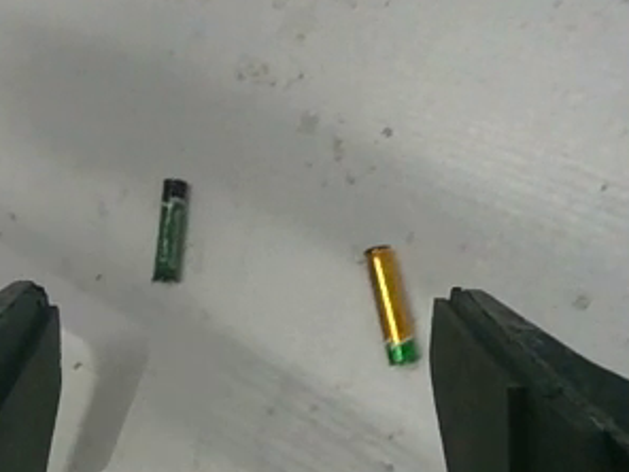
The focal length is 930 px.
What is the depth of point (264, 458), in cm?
35.1
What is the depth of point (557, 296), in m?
0.311
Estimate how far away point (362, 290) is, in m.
0.344
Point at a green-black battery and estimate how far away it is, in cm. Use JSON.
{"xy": [173, 211], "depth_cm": 38.3}
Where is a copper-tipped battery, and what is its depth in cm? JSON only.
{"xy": [385, 273], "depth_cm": 33.4}
